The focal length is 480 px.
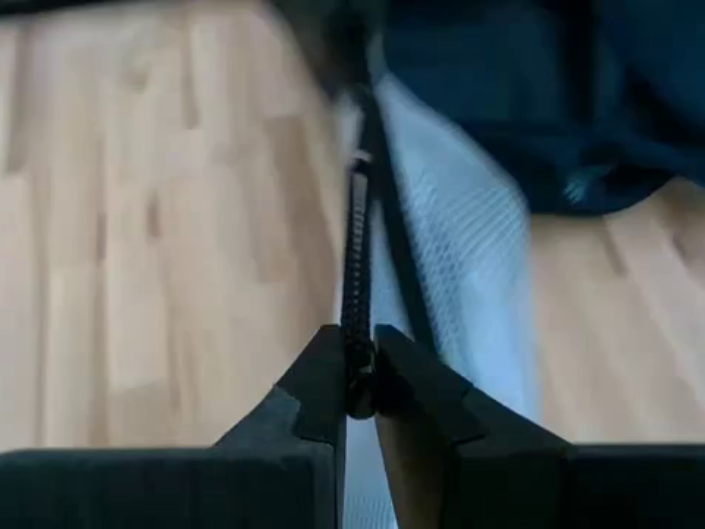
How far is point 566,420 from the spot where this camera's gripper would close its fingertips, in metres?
0.276

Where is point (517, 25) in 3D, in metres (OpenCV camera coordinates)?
(0.161, -0.234, 0.478)

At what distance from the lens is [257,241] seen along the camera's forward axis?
0.375 meters

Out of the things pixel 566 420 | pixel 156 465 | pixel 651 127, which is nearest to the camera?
pixel 156 465

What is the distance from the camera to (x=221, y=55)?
0.463 m

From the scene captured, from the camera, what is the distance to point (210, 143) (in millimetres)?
415

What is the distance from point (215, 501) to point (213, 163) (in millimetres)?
402

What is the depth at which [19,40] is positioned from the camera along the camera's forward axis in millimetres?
458

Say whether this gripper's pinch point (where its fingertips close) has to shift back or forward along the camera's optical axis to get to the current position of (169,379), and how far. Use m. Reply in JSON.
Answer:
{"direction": "forward", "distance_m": 0.215}

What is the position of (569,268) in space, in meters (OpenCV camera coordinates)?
(0.167, 0.003, 0.381)

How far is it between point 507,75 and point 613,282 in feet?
0.694

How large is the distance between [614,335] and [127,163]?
16.25 inches

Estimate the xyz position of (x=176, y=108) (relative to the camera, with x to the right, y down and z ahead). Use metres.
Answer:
(-0.163, -0.145, 0.430)

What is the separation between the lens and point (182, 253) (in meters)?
0.367

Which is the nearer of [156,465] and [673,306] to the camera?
[156,465]

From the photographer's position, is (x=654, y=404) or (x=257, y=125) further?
(x=257, y=125)

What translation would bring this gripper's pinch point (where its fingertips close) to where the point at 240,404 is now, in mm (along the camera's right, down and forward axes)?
(-80, 77, 211)

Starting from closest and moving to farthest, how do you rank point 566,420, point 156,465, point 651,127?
1. point 156,465
2. point 566,420
3. point 651,127

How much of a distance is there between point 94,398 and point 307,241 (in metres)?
0.191

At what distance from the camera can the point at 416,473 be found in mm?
71

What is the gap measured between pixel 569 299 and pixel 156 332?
30.8cm

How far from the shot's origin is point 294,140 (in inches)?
16.59

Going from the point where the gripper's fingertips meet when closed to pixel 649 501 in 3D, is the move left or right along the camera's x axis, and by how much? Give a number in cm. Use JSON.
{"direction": "right", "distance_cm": 1.9}

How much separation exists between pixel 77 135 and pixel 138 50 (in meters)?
0.115

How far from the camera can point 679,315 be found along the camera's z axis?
1.211ft

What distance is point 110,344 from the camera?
13.07 inches
